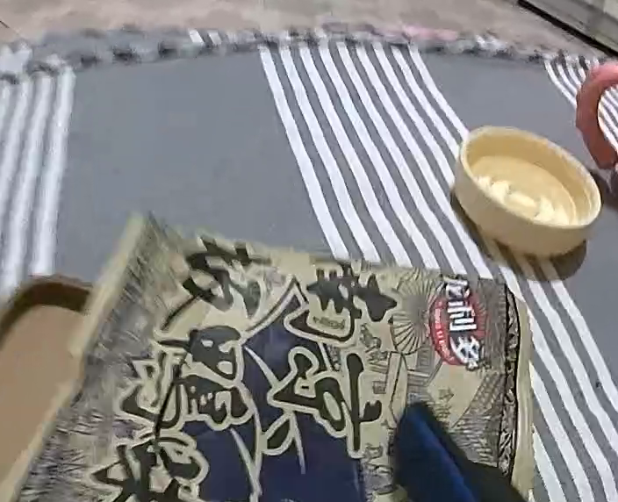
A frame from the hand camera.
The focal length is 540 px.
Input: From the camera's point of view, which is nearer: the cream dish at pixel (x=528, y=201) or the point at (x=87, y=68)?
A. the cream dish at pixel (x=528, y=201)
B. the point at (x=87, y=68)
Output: A.
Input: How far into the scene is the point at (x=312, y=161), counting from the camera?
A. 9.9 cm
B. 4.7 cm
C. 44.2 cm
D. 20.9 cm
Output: D.
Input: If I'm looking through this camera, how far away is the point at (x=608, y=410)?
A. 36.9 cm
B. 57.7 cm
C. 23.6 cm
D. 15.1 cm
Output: D.
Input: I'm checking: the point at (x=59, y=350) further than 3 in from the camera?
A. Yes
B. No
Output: A.
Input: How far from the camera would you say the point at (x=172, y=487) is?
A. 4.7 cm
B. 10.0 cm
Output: B.
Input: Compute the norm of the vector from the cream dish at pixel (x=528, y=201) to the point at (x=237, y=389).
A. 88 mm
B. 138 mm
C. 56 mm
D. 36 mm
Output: B.
